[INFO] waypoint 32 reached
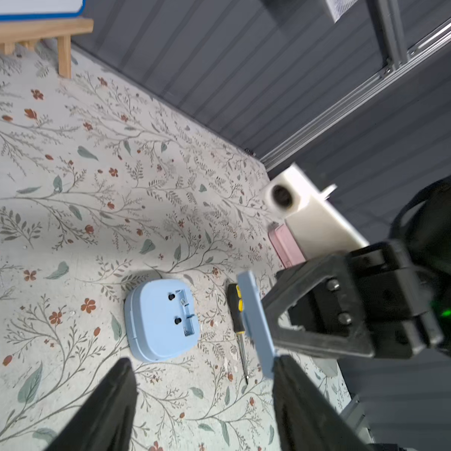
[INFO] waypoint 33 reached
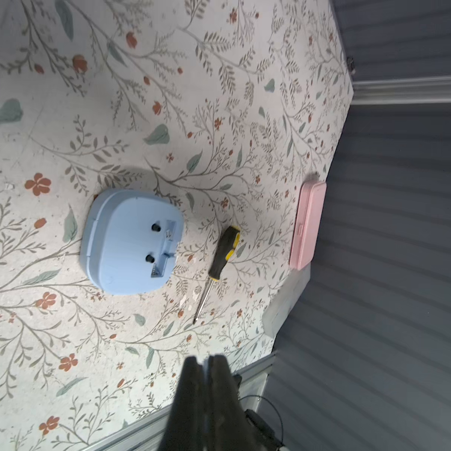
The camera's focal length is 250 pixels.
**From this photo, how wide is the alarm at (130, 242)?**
about 9.1cm

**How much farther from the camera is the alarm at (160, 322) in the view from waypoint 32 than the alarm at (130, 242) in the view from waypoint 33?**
8.1cm

